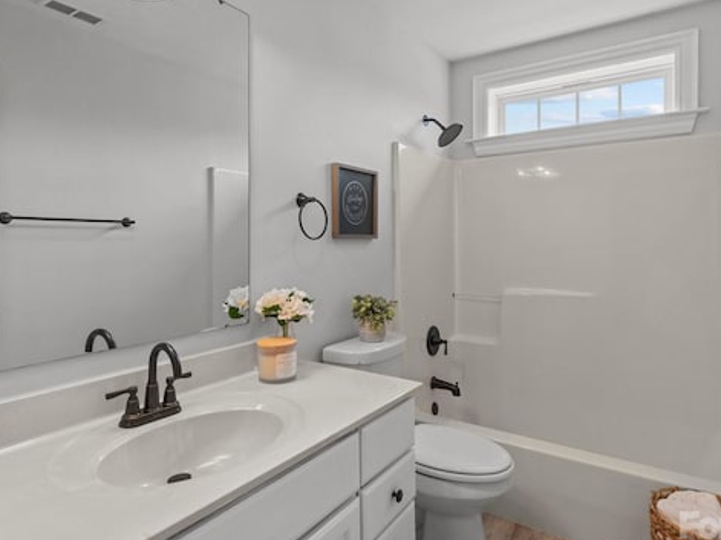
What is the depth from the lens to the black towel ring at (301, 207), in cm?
180.9
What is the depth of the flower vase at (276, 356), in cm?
147.5
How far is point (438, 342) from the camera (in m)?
2.578
